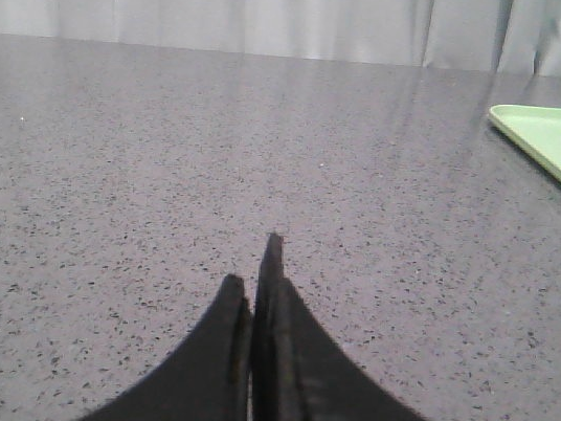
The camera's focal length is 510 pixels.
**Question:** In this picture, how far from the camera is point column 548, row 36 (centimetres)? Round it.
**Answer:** roughly 75 cm

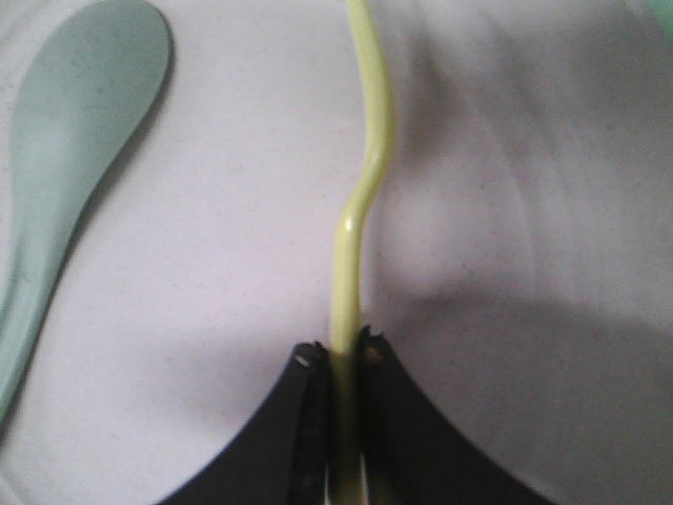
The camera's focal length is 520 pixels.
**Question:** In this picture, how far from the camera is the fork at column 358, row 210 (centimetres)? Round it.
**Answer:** roughly 13 cm

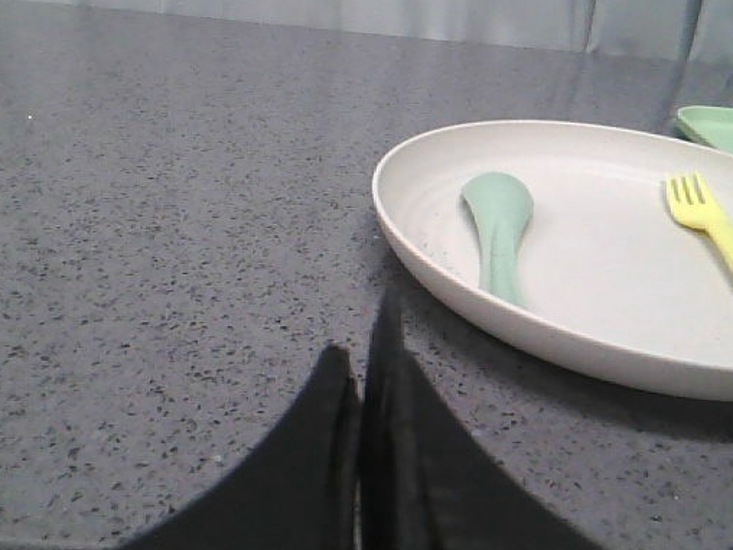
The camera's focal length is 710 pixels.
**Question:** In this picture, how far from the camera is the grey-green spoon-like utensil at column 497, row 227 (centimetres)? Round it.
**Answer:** roughly 31 cm

